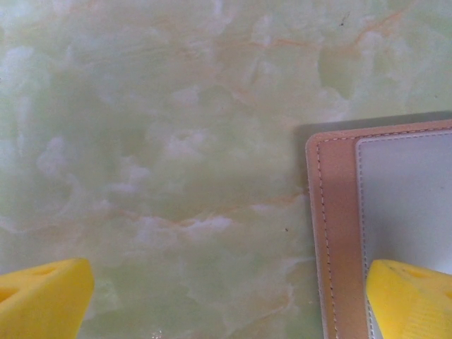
how far should the hand go to the side and up or down to be in front of the pinkish-brown leather-like card holder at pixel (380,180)
Measure in mm. Digits only. Use signs: + is right and up.

55, 19

What forward distance along the gripper's axis separates the fingertips from the pinkish-brown leather-like card holder, in mm? Digits only.

19

